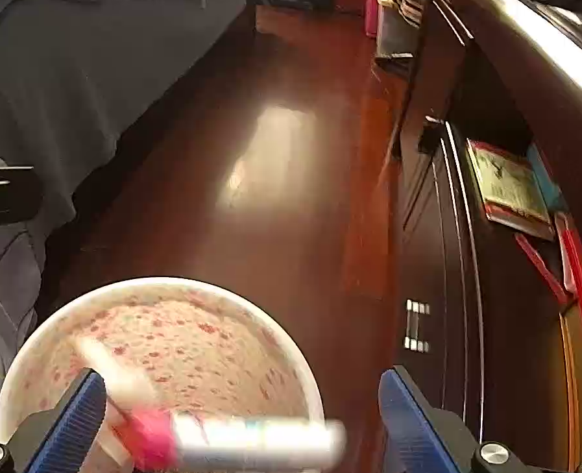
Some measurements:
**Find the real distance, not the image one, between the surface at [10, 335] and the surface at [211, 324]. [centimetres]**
about 38.7 cm

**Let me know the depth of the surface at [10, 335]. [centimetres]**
about 46.2 cm

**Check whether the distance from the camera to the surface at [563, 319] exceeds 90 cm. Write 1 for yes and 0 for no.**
0

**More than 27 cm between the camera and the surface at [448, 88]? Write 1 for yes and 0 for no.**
1

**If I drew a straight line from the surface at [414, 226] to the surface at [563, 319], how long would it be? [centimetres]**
about 39.2 cm

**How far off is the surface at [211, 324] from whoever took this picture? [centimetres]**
about 30.1 cm

